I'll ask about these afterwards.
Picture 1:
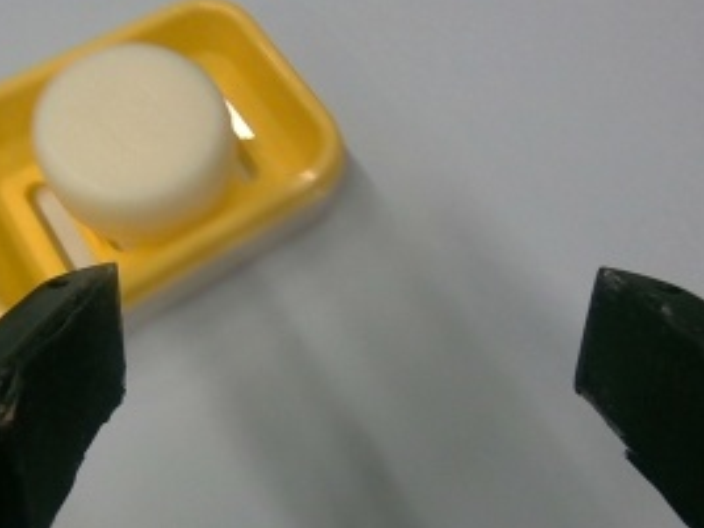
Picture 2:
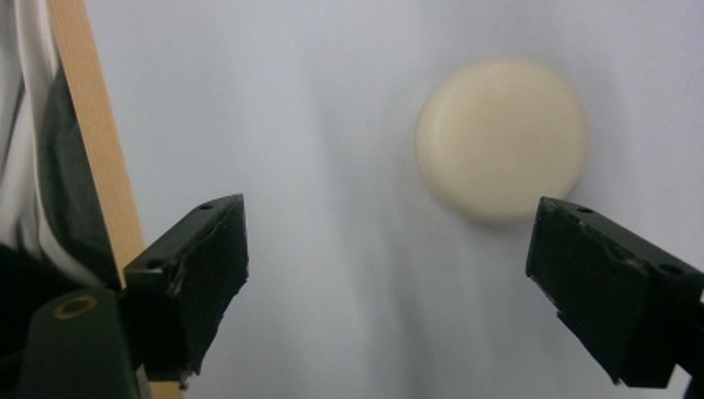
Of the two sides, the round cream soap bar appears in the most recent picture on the right.
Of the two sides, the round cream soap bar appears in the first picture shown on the left.
